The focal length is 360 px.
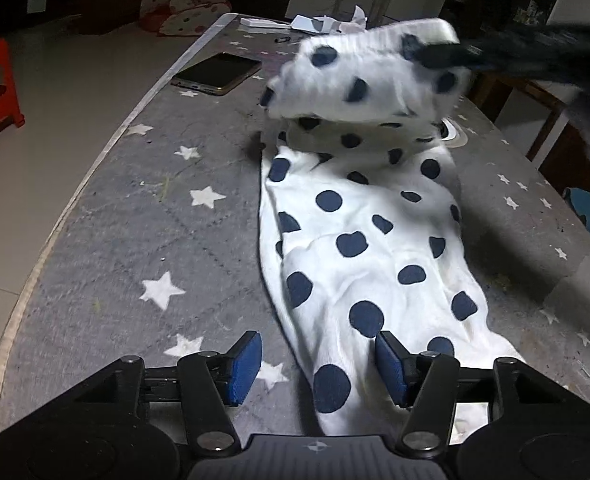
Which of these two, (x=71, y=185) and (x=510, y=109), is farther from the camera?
(x=510, y=109)

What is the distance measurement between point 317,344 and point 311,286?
3.6 centimetres

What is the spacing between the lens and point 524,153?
7.972 ft

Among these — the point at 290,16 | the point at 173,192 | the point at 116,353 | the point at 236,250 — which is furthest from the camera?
the point at 290,16

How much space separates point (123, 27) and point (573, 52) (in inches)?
159.76

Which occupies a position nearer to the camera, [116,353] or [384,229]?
[116,353]

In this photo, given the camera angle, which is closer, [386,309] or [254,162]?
[386,309]

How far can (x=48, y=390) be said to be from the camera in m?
0.129

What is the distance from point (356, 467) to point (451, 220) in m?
0.260

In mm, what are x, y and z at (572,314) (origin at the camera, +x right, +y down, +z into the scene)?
(283, 74, 273)

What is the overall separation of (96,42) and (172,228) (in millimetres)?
3370

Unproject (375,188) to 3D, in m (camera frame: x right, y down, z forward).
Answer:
(0.068, -0.044, 0.294)

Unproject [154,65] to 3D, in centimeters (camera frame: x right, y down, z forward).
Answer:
(-103.7, -126.2, 220.0)

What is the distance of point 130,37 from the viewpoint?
8.774 feet

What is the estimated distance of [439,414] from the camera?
6.6cm

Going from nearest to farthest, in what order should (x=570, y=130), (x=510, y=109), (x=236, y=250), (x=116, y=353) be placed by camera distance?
(x=116, y=353)
(x=236, y=250)
(x=570, y=130)
(x=510, y=109)

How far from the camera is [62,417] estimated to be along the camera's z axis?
0.184 ft

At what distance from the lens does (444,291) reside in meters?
0.222

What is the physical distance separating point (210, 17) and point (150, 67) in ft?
3.872

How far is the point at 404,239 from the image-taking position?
0.251 meters

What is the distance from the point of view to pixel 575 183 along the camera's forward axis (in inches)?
78.26

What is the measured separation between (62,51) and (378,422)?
3377 millimetres

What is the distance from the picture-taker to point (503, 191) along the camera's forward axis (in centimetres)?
42.9
